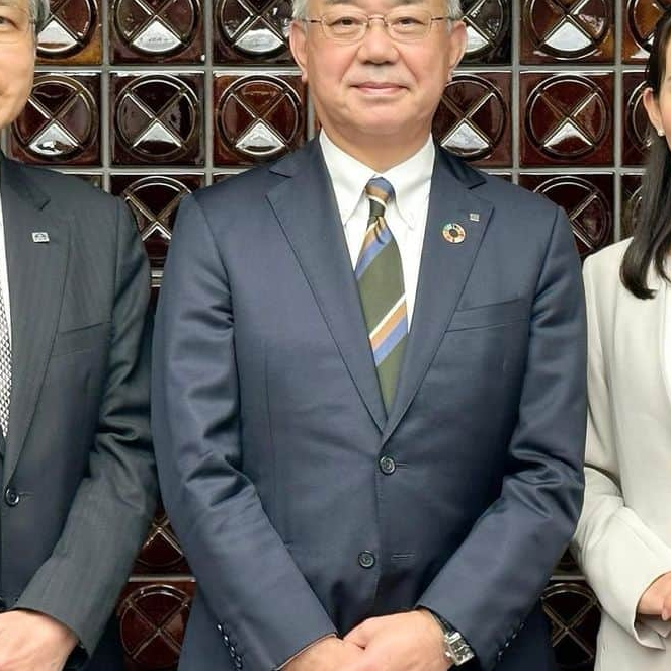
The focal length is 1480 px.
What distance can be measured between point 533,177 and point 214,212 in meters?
0.94

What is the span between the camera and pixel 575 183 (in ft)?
9.82

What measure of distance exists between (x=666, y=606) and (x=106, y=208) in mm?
1066

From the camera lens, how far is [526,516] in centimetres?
219

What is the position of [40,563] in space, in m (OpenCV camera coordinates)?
(-0.44, 0.34, 2.21)

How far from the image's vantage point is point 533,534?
2.18 metres

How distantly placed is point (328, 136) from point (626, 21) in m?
0.91

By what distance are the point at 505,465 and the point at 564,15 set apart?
110 centimetres

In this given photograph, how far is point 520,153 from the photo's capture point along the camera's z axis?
2.99 metres

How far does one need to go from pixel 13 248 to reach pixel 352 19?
626 millimetres

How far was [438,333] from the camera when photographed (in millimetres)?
2215

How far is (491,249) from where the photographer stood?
7.49ft

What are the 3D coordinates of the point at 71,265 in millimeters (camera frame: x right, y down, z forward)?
(-407, -108, 2281)

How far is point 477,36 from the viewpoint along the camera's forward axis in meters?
2.96

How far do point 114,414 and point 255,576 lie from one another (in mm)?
376

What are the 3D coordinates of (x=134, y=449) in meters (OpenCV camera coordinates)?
(-0.31, 0.18, 2.30)

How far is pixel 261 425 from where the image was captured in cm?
221

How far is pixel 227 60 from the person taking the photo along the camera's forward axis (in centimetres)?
298
